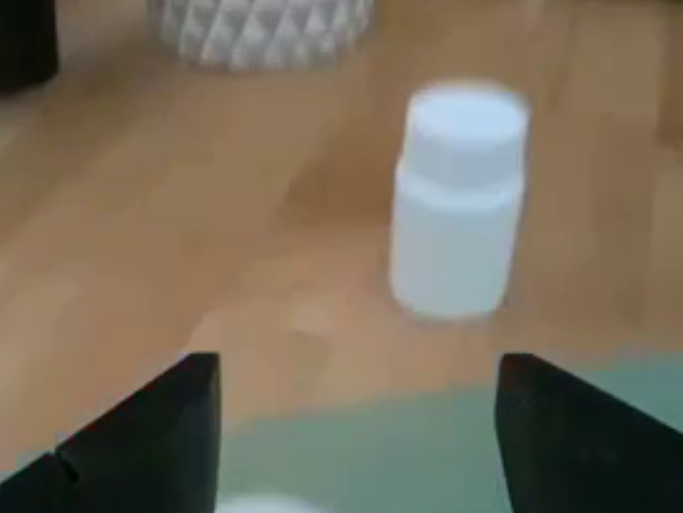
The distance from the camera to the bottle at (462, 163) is 233 mm.
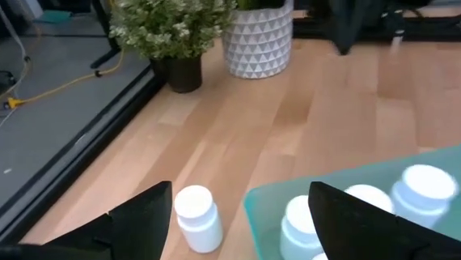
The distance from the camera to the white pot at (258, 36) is 433 mm.
